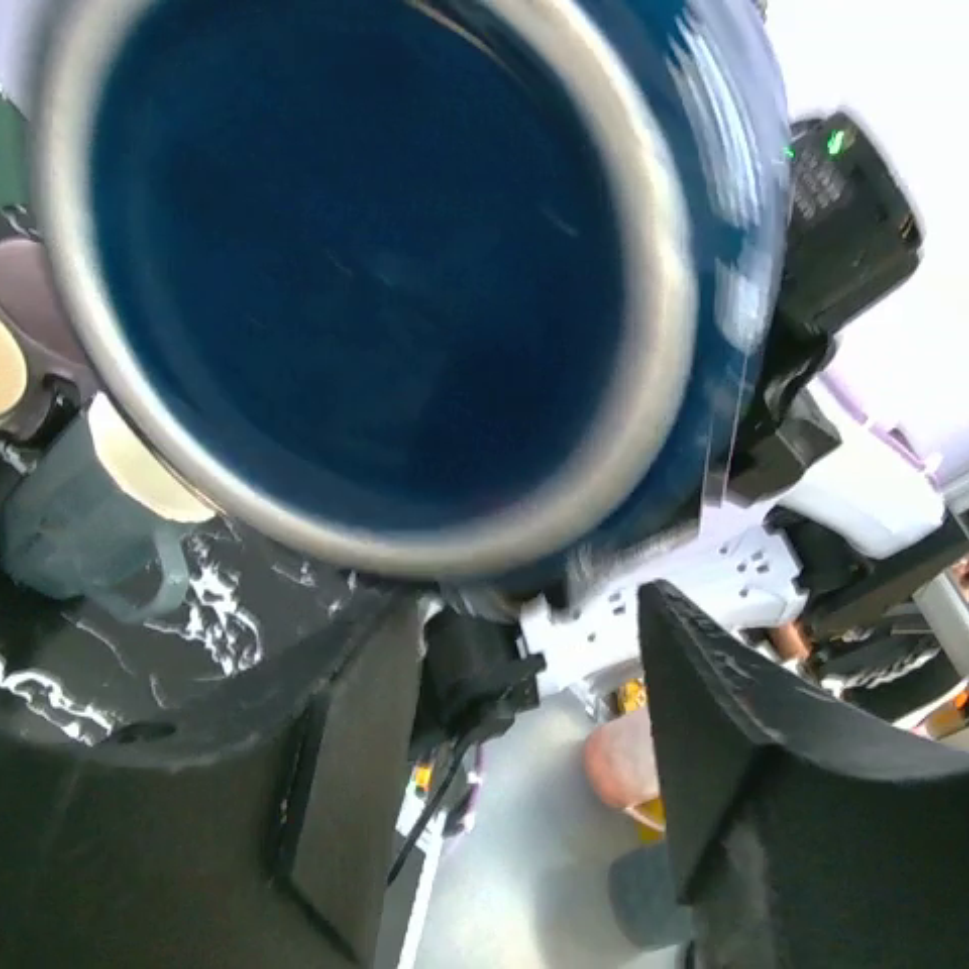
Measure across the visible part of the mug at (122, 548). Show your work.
Physical span ≈ 10.0 cm
Edge pixels: (36, 466), (180, 602)
Span in the image = √((180 − 36)² + (602 − 466)²) = 198 px
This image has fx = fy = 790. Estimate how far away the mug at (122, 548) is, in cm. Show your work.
Depth = focal length × physical span / span in the image = 790 × 10.0 / 198 = 39.9 cm
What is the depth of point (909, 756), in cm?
6.6
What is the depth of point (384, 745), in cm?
11.4
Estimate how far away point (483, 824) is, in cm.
63.6
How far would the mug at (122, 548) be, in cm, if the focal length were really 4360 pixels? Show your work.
Depth = focal length × physical span / span in the image = 4360 × 10.0 / 198 = 220.2 cm
